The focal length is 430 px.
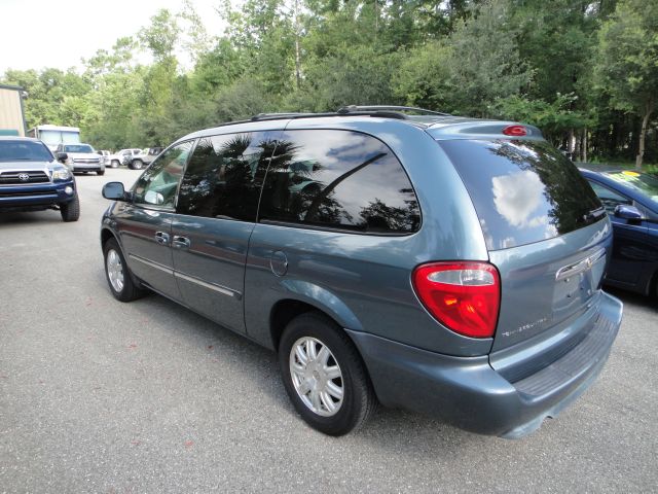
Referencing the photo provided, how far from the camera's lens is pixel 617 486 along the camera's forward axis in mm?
2086

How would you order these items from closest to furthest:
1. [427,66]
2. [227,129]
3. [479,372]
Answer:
[479,372], [227,129], [427,66]

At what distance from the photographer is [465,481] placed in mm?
2135

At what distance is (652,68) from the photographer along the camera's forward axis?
37.3 feet

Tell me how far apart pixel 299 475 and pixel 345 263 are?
1108 millimetres

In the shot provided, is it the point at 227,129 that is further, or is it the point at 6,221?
the point at 6,221

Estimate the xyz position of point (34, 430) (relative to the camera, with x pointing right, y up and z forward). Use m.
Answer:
(-1.74, -1.08, 2.52)

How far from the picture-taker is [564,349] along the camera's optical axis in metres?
2.25

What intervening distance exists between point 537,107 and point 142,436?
59.5 feet

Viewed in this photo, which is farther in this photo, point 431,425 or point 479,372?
point 431,425

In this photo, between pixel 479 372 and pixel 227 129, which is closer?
pixel 479 372

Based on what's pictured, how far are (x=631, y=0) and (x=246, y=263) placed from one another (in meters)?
15.5

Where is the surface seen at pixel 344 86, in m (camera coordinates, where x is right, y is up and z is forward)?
(0.75, 7.57, 20.20)

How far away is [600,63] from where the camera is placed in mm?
13055

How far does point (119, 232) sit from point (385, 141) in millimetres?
3204

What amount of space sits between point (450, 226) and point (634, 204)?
3653mm

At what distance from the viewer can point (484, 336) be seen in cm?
185

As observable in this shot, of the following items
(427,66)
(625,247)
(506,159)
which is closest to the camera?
(506,159)

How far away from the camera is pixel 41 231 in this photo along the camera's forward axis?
8.77 m

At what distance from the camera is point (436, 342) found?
6.14 ft

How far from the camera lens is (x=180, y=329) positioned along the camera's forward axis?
3.94 meters

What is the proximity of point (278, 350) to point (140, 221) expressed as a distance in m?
1.97

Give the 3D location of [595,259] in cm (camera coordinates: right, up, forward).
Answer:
(153, -7, 245)
